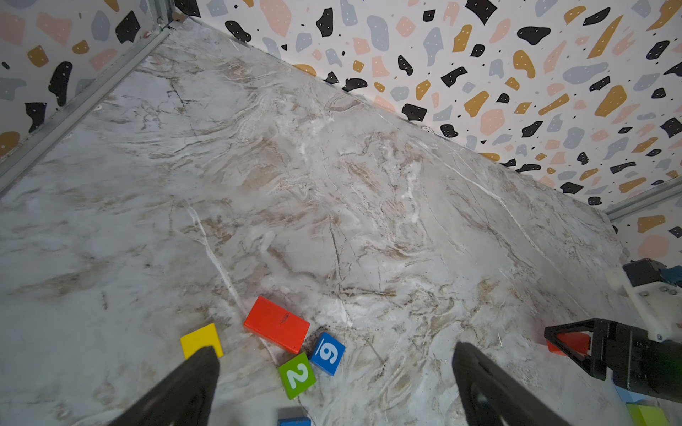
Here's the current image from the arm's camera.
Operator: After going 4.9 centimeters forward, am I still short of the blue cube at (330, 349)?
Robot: yep
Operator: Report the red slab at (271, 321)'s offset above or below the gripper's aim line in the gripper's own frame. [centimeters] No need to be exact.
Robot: down 10 centimeters
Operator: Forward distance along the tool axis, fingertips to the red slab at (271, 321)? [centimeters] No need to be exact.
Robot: 12 centimeters
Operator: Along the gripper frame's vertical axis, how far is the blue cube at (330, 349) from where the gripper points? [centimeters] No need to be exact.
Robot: down 14 centimeters
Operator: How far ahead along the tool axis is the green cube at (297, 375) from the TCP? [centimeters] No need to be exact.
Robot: 9 centimeters
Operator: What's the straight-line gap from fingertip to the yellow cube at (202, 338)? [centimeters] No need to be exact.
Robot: 19 centimeters
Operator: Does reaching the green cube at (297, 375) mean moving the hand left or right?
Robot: left
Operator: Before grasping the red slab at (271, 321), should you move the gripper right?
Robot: nope
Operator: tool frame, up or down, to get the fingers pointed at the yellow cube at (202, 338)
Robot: down
